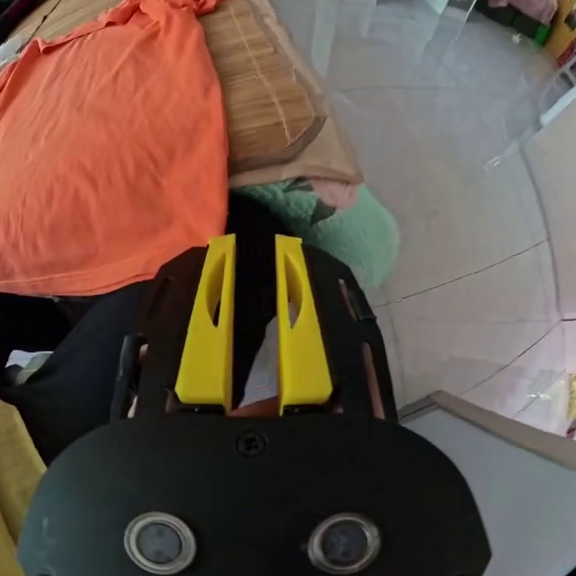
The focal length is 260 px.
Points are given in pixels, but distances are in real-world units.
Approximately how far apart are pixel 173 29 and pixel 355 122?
0.94 metres

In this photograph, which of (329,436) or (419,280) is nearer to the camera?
(329,436)

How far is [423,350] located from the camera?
3.087 ft

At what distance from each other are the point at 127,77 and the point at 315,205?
39.9 centimetres

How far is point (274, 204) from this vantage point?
300mm

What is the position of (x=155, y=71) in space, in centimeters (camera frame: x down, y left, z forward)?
(-34.7, 21.0, 27.9)

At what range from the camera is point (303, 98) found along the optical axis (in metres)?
0.27

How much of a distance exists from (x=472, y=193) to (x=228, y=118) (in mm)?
1224

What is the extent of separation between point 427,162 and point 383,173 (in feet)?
0.84

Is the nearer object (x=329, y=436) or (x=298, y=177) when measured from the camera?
(x=329, y=436)

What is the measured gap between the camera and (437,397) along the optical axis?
0.86 m

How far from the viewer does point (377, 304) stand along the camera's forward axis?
94.5 centimetres

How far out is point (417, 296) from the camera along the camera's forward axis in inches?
37.60

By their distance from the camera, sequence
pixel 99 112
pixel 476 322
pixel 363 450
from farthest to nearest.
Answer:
pixel 476 322, pixel 99 112, pixel 363 450

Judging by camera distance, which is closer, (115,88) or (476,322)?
(115,88)

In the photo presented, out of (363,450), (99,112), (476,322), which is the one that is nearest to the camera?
(363,450)

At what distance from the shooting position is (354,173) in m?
0.33

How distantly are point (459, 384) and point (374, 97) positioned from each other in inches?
54.61

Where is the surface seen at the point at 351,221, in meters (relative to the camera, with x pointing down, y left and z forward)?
(-0.098, -0.097, 0.369)

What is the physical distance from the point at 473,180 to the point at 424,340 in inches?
31.33

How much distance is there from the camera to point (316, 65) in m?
1.04

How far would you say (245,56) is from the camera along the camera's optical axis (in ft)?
0.98

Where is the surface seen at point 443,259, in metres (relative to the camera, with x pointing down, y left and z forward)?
(-0.101, -0.653, 0.965)
